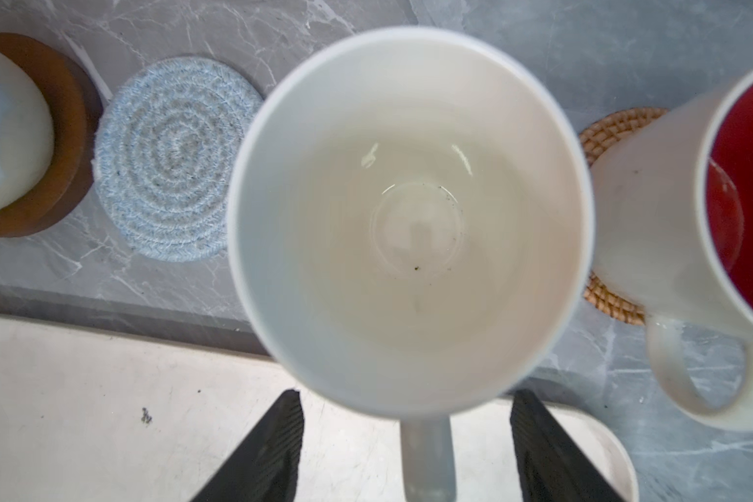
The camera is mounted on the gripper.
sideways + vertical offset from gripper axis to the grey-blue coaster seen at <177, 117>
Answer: You'd move 13 centimeters to the left and 5 centimeters up.
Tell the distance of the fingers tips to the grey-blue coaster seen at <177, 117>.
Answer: 19 centimeters.
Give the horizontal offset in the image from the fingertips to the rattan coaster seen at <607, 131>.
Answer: 11 centimeters to the right, roughly.
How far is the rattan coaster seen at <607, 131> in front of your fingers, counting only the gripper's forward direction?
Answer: Still 11 centimeters.
